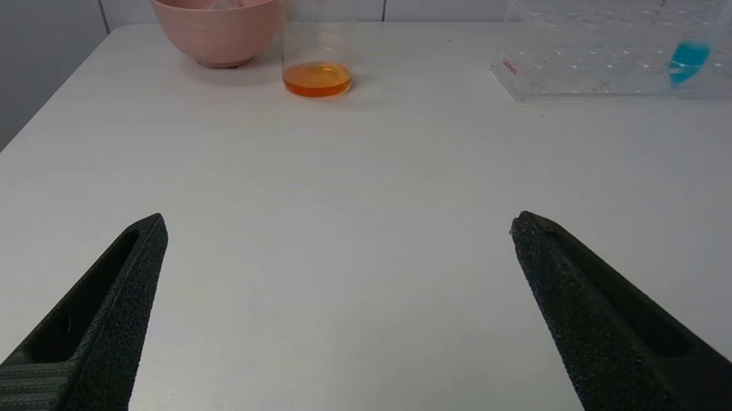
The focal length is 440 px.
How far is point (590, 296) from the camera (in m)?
0.087
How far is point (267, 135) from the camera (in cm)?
40.2
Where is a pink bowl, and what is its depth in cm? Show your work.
Pixel: (221, 36)
Edges: (166, 33), (274, 33)
Apparent size = 274 - 166 = 108 px
Physical size ≈ 11.8 cm
Depth = focal length * physical size / apparent size = 440 * 11.8 / 108 = 48.1 cm
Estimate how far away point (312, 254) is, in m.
0.294
